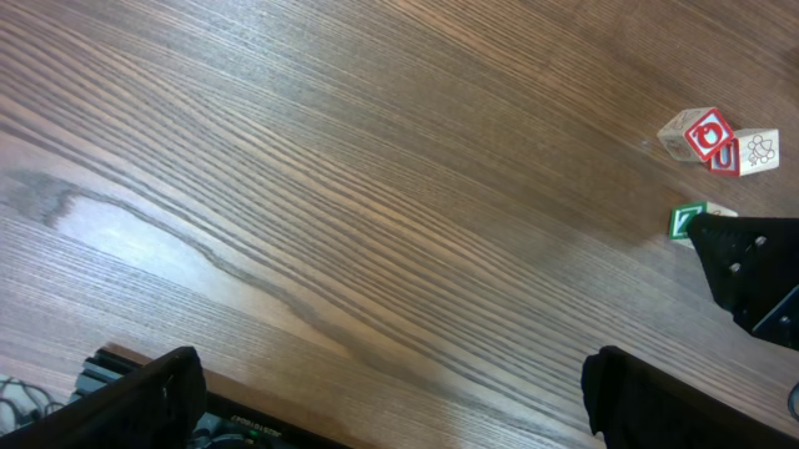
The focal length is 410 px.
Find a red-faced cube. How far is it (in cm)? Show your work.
Pixel: (694, 136)
Edges: (680, 113), (711, 156)
Span in pixels = √((711 − 680)² + (156 − 113)²) = 53 px
True span ≈ 4.0 cm
Distance = focal length × true span ÷ span in pixels = 410 × 4.0 ÷ 53 = 30.9 cm
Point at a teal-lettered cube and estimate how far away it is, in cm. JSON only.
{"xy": [687, 211], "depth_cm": 33.2}
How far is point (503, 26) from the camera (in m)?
0.304
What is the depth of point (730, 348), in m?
0.368
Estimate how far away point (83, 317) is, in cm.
33.9
